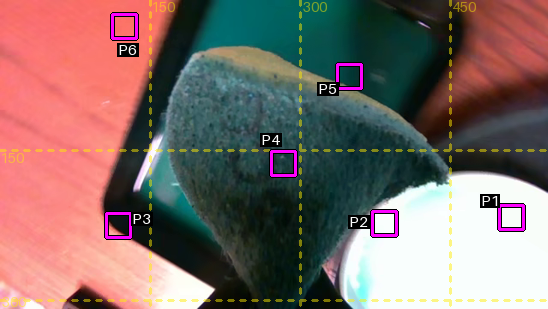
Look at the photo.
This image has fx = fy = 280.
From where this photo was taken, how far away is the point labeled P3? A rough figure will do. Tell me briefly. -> The camera is 24cm from the point labeled P3.
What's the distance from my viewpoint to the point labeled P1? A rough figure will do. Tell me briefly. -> 22cm.
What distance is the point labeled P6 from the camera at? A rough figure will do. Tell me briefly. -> The depth is 24cm.
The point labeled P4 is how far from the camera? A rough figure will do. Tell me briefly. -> About 6cm from the camera.
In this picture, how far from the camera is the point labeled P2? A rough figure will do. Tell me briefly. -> About 24cm.
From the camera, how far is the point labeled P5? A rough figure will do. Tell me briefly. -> 22cm or so.
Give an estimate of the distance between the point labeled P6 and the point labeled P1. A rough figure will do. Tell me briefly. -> My estimate is 36cm.
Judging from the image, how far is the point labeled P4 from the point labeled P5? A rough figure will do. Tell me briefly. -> I'd say 18cm.
